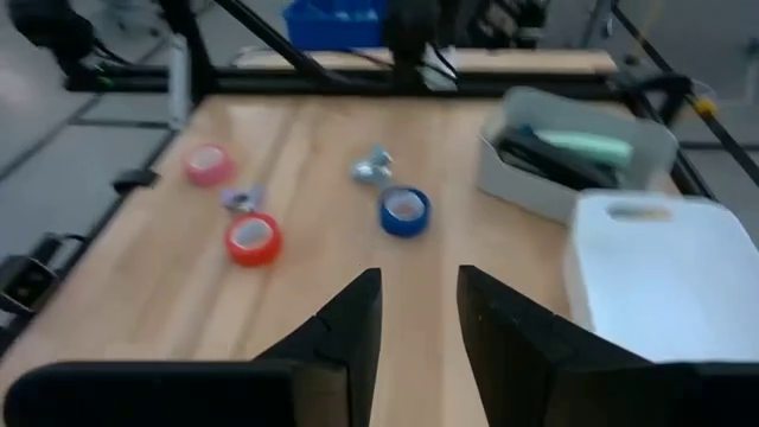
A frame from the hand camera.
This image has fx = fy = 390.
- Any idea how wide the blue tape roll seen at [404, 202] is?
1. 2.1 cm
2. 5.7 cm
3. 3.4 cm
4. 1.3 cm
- 2.
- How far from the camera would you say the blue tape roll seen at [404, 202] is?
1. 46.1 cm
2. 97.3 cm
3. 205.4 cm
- 1.
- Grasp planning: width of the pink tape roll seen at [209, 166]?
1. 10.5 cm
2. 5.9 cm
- 2.
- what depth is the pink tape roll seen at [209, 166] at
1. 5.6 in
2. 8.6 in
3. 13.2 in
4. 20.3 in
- 4.
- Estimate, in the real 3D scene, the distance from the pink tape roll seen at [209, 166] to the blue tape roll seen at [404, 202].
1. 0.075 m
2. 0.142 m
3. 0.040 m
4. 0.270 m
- 4.
